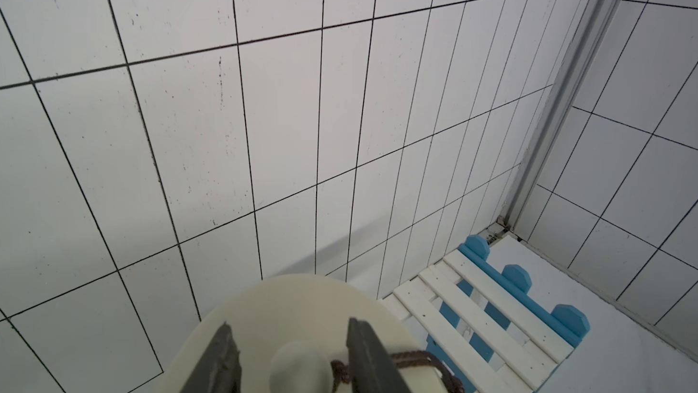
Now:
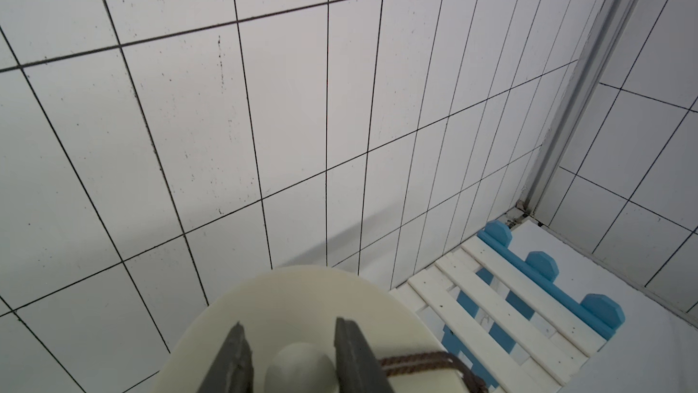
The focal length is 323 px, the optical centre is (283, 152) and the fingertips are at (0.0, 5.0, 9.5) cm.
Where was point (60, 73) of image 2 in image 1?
[69, 89]
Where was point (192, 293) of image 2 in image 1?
[184, 303]
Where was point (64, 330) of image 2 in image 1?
[57, 340]
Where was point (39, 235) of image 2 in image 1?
[38, 243]
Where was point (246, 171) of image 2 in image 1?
[240, 184]
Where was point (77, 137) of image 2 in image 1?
[81, 149]
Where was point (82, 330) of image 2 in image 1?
[73, 339]
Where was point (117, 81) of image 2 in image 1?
[122, 97]
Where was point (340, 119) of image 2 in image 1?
[331, 135]
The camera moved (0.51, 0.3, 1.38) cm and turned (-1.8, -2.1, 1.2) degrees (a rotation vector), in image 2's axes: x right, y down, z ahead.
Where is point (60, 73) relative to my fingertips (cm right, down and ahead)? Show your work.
In image 1: (69, 89)
Lens distortion: small
With the camera's turn undone = (69, 89) rotated by (1.8, 2.1, -1.2) degrees = (83, 84)
Disparity in x = 83 - 60 = 23 px
Pixels from centre = 83 - 283 = -200 px
Depth = (focal length × move right - pixels from centre × move ahead) / disparity = (323 × 0.51 - (-200) × 1.38) / 23 = (164.73 - (-276)) / 23 = 440.73 / 23 = 19.2 cm
Right of the camera ≈ -13.4 cm
Down from the camera ≈ -4.4 cm
From the fingertips = (right, down, depth) - fingertips = (-13.4, -4.4, 19.2) - (0.0, 5.0, 9.5) = (-13.4, -9.4, 9.7) cm
Between the fingers? no
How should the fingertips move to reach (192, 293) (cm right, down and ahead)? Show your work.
In image 1: (184, 303)
Lens distortion: small
With the camera's turn undone = (184, 303) rotated by (1.8, 2.1, -1.2) degrees = (201, 291)
Disparity in x = 201 - 192 = 9 px, too small to triangulate
Estimated depth ≈ 32.3 cm
Right of the camera ≈ -9.2 cm
Down from the camera ≈ 13.3 cm
From the fingertips = (right, down, depth) - fingertips = (-9.2, 13.3, 32.3) - (0.0, 5.0, 9.5) = (-9.2, 8.3, 22.8) cm
Between the fingers? no
